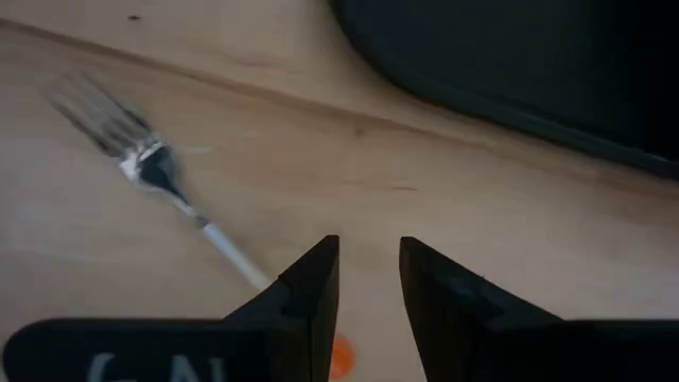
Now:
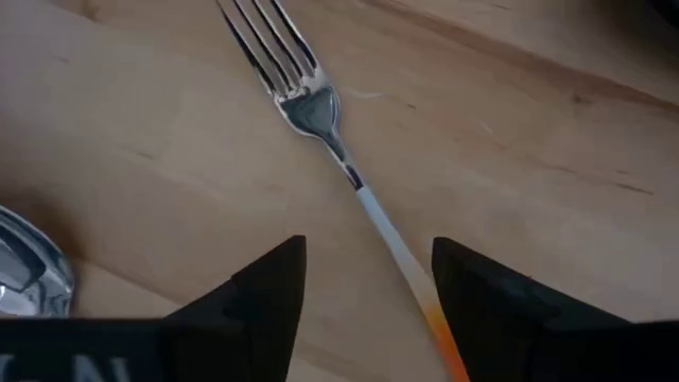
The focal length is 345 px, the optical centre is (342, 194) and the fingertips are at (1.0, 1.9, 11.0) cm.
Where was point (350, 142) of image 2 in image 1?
[193, 189]
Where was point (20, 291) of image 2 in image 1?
out of view
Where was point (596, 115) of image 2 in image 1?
[372, 141]
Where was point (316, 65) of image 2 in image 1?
[151, 131]
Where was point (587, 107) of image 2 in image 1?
[364, 137]
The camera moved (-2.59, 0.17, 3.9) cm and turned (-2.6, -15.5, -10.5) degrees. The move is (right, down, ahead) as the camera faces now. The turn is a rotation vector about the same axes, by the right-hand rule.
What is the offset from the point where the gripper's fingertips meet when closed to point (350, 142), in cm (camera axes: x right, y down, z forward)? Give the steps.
In image 1: (193, 189)
Lens distortion: small
With the camera's turn undone = (193, 189) rotated by (2.6, 15.5, 10.5) degrees = (298, 157)
Disparity in x = 298 − 350 = -52 px
Pixels from centre = 298 − 342 = -44 px
Depth = (focal length × move right − pixels from centre × move ahead) / disparity = (345 × (-2.59) − (-44) × 3.9) / (-52) = (-893.55 − (-171.6)) / (-52) = -721.95 / (-52) = 13.9 cm
Right of the camera = (x − centre x) × depth / focal length = (350 − 342) × 13.9 / 345 = 0.3 cm
Down from the camera = (y − centre y) × depth / focal length = (142 − 194) × 13.9 / 345 = -2.1 cm
From the fingertips = (right, down, depth) − fingertips = (0.3, -2.1, 13.9) − (1.0, 1.9, 11.0) = (-0.7, -4.0, 2.9) cm
Between the fingers? no
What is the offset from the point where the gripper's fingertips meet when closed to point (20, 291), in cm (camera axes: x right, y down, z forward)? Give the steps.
In image 1: out of view, so can't triangulate
Depth ≈ 14.1 cm
Right of the camera = (x − centre x) × depth / focal length = (20 − 342) × 14.1 / 345 = -13.2 cm
Down from the camera = (y − centre y) × depth / focal length = (291 − 194) × 14.1 / 345 = 4.0 cm
From the fingertips = (right, down, depth) − fingertips = (-13.2, 4.0, 14.1) − (1.0, 1.9, 11.0) = (-14.2, 2.1, 3.1) cm
Between the fingers? no
